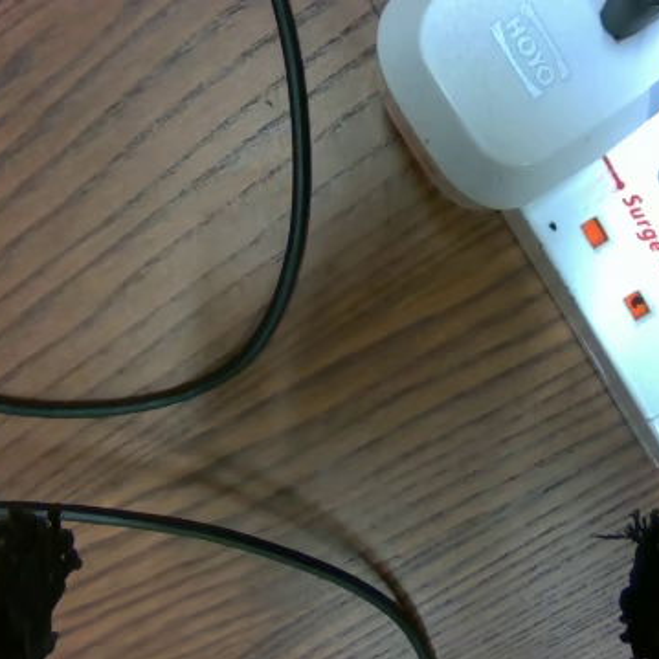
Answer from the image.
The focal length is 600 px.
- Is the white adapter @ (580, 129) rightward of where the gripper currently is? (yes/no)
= yes
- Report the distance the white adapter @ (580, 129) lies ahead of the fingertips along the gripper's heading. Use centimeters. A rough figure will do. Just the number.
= 5
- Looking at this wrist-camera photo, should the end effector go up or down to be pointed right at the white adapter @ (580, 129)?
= up
